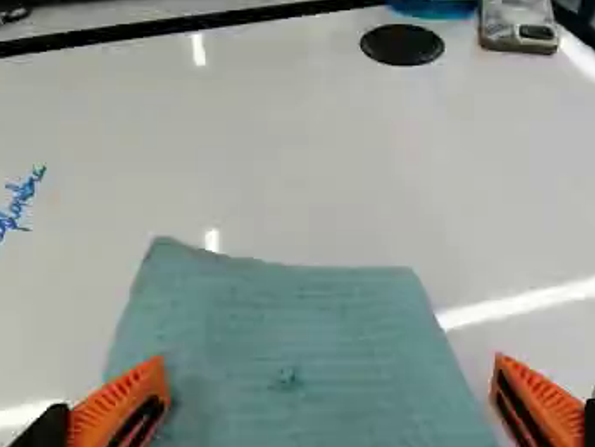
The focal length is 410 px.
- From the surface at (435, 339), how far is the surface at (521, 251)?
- approx. 100 mm
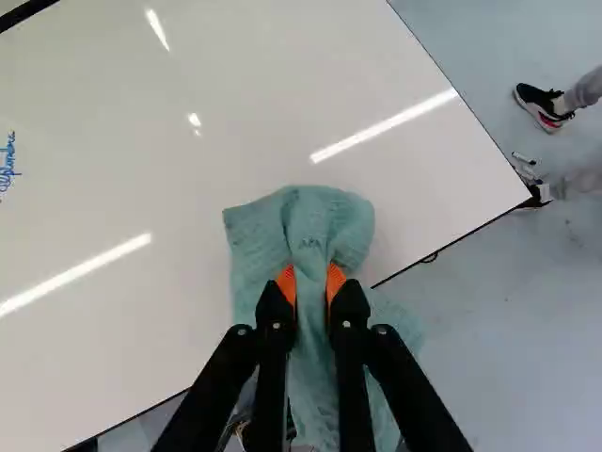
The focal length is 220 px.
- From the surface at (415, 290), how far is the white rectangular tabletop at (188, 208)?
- approx. 1000 mm
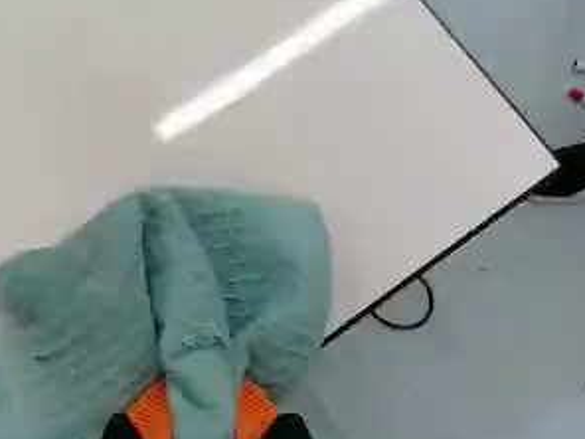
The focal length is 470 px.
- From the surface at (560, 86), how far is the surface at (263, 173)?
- approx. 1251 mm
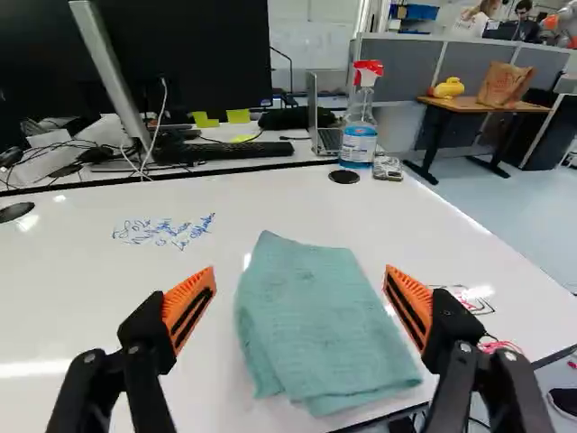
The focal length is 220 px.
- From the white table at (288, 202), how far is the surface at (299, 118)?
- approx. 632 mm
